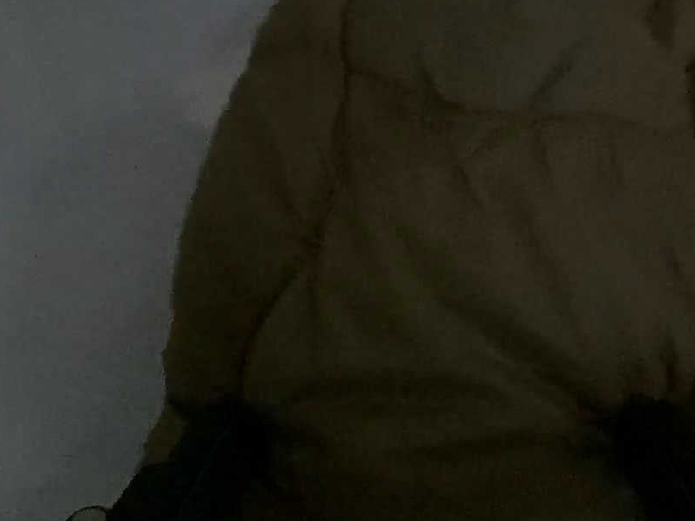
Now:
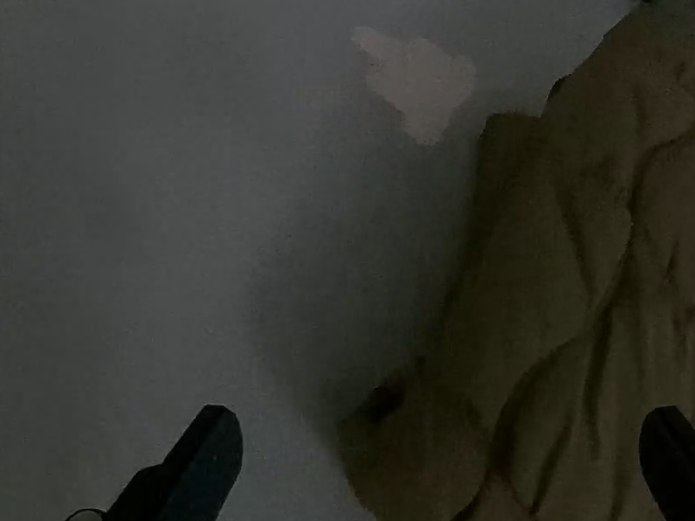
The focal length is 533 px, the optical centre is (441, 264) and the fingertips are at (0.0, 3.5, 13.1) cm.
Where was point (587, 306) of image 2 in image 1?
[289, 226]
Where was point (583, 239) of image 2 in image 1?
[265, 139]
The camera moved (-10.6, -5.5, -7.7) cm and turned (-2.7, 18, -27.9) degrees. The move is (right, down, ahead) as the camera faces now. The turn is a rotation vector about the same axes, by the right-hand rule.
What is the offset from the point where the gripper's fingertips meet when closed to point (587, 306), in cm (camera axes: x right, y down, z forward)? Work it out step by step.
In image 1: (289, 226)
Lens distortion: small
Corrected for the turn = (289, 226) rotated by (2.7, -18, 27.9) degrees = (139, 72)
Disparity in x = 139 - 587 = -448 px
Pixels from centre = 139 - 441 = -302 px
Depth = (focal length * move right - pixels from centre * move ahead) / disparity = (533 * (-10.6) - (-302) * (-7.7)) / (-448) = (-5649.8 - 2325.4) / (-448) = -7975.2 / (-448) = 17.8 cm
Right of the camera ~ 5.0 cm
Down from the camera ~ 1.5 cm
Offset = (right, down, depth) - fingertips = (5.0, 1.5, 17.8) - (0.0, 3.5, 13.1) = (5.0, -2.0, 4.7) cm
Would the fingertips close on that exact spot? no
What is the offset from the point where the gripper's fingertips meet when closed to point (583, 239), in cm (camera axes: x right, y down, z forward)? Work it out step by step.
In image 1: (265, 139)
Lens distortion: small
Corrected for the turn = (265, 139) rotated by (2.7, -18, 27.9) degrees = (159, -32)
Disparity in x = 159 - 583 = -424 px
Pixels from centre = 159 - 441 = -282 px
Depth = (focal length * move right - pixels from centre * move ahead) / disparity = (533 * (-10.6) - (-282) * (-7.7)) / (-424) = (-5649.8 - 2171.4) / (-424) = -7821.2 / (-424) = 18.4 cm
Right of the camera = (x - centre x) * depth / focal length = (583 - 441) * 18.4 / 533 = 4.9 cm
Down from the camera = (y - centre y) * depth / focal length = (239 - 264) * 18.4 / 533 = -0.9 cm
Offset = (right, down, depth) - fingertips = (4.9, -0.9, 18.4) - (0.0, 3.5, 13.1) = (4.9, -4.4, 5.3) cm
Would the fingertips close on that exact spot? no
